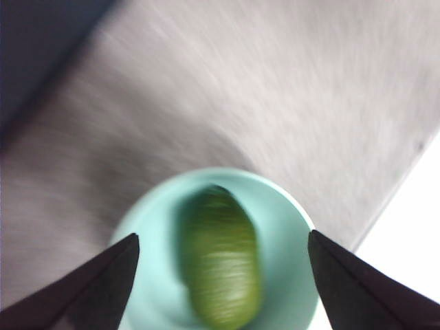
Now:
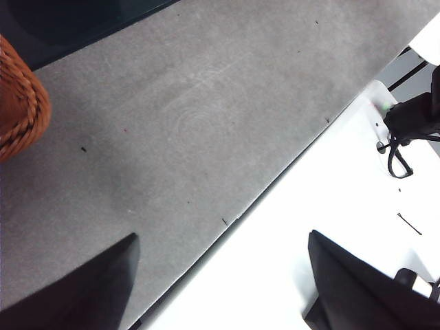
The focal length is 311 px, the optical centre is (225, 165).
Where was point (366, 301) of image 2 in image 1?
on the gripper
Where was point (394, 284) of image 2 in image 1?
on the gripper
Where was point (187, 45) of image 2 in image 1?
[149, 100]
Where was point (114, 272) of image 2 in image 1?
on the gripper
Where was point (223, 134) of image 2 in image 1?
hidden
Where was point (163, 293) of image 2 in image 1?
out of view
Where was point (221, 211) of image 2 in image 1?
out of view
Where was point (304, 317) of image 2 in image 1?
out of view
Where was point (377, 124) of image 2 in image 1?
out of view
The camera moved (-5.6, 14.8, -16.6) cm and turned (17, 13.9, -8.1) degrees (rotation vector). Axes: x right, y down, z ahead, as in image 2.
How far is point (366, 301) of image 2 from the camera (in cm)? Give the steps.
Match in image 1: it moves with the camera, so can't triangulate
Depth ≈ 8.0 cm
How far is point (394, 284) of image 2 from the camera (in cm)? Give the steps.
Match in image 1: it moves with the camera, so can't triangulate
Depth ≈ 8.2 cm
